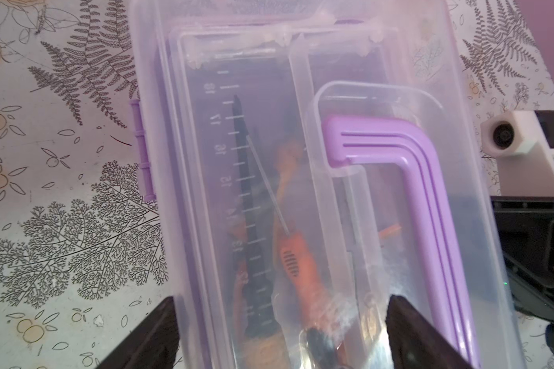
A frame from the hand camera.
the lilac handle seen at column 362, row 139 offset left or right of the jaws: Right by 0.03 m
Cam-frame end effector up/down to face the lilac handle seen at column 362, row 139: Up
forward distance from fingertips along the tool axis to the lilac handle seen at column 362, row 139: 0.04 m
